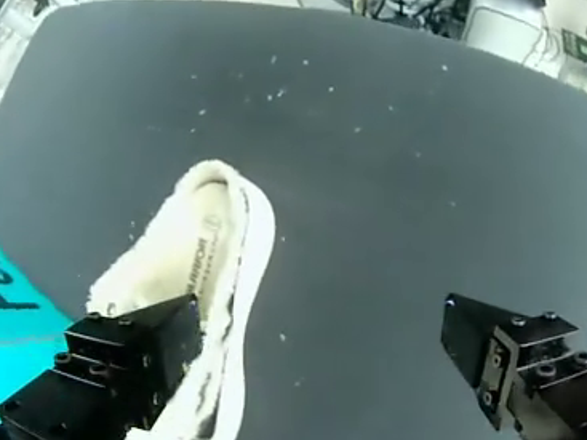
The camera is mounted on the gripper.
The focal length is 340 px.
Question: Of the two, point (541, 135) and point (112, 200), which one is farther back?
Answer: point (112, 200)

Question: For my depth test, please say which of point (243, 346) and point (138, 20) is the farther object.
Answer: point (138, 20)

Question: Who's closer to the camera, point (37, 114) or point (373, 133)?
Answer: point (373, 133)

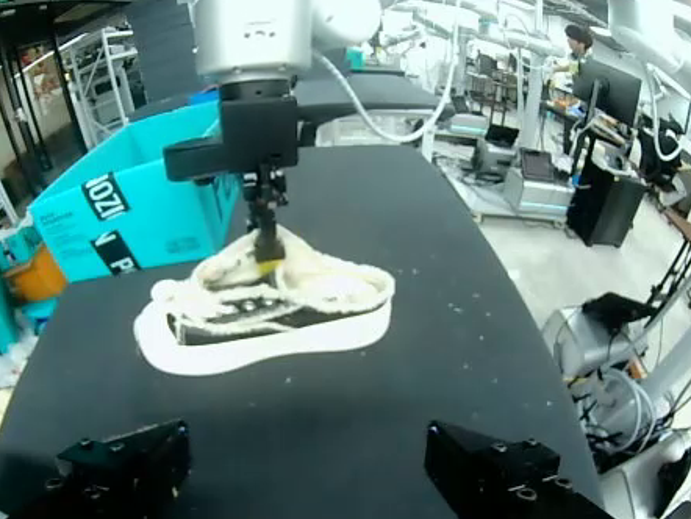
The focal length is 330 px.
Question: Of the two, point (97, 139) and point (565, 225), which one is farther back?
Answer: point (97, 139)

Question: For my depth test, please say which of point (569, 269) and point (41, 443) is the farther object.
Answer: point (569, 269)

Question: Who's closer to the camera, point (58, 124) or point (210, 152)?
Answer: point (210, 152)

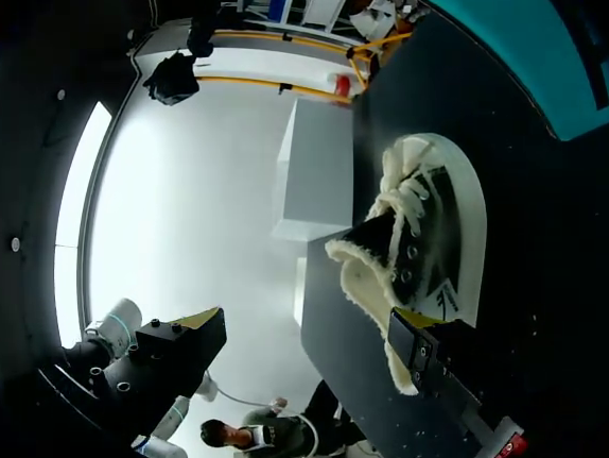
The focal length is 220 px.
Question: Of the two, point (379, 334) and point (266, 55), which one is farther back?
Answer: point (266, 55)

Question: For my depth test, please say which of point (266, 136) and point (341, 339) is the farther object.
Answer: point (266, 136)

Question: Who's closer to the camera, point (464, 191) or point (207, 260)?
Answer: point (464, 191)

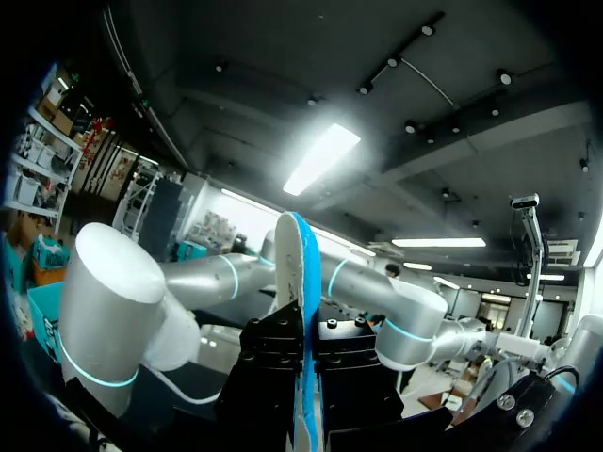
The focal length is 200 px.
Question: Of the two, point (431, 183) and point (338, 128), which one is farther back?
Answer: point (431, 183)

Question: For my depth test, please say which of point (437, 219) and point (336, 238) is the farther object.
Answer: point (336, 238)

